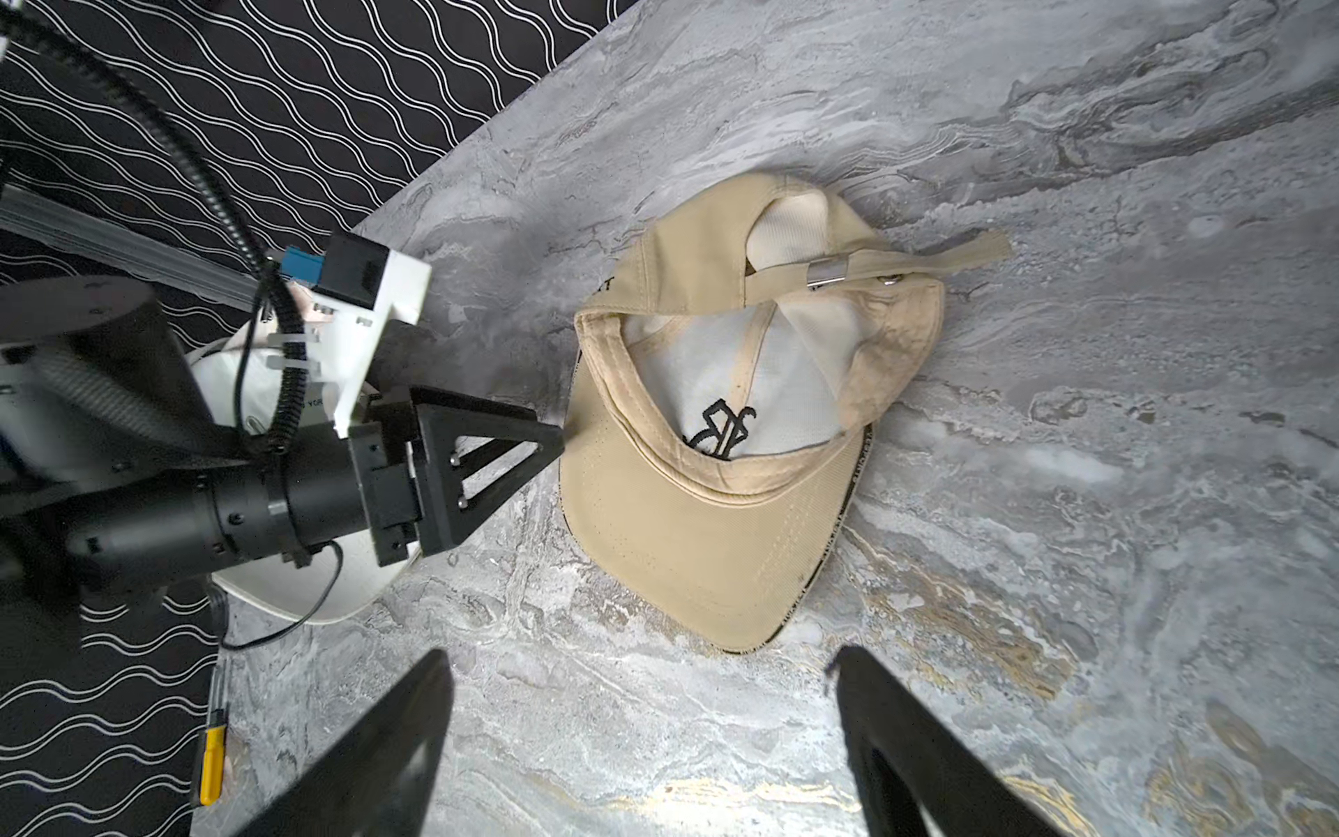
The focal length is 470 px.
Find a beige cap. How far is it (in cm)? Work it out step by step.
Position in the image: (760, 326)
Edges: (616, 577), (842, 201)
Span in pixels = sqrt((842 - 616)**2 + (577 - 201)**2) = 439 px
Actual span ~ 26.1 cm
Depth = focal length * actual span / span in pixels = 470 * 26.1 / 439 = 27.9 cm
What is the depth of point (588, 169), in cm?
43.9
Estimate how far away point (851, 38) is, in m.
0.326
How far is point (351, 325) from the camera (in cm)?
22.9
